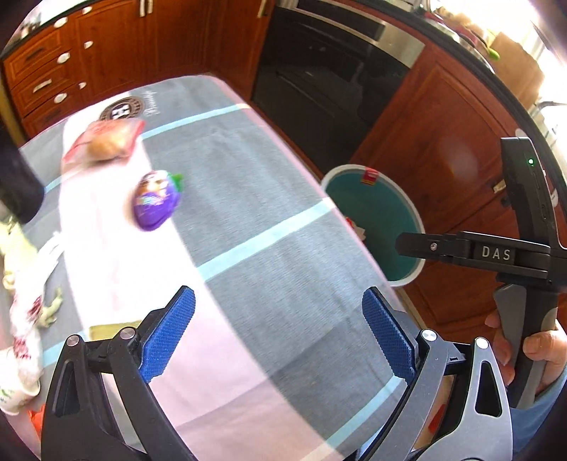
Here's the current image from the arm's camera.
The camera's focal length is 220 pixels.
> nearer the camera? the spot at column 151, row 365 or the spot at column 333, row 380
The spot at column 151, row 365.
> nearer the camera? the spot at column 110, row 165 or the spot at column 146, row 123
The spot at column 110, row 165.
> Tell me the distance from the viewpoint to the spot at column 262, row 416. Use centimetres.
Approx. 13 cm.
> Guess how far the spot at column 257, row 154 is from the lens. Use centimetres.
Approx. 26 cm.
